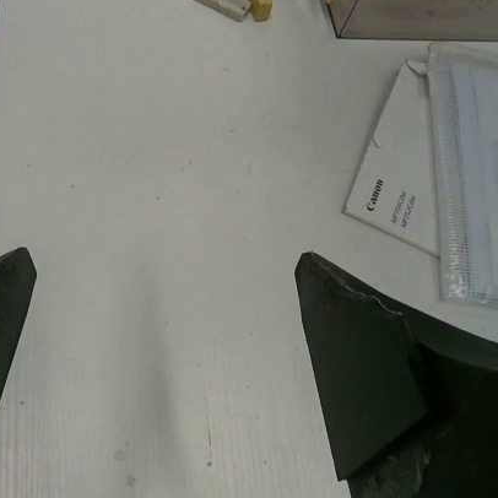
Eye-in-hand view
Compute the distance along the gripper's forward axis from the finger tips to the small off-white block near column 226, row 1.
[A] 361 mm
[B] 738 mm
[A] 361 mm
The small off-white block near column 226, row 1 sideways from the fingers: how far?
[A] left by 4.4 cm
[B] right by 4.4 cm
[B] right by 4.4 cm
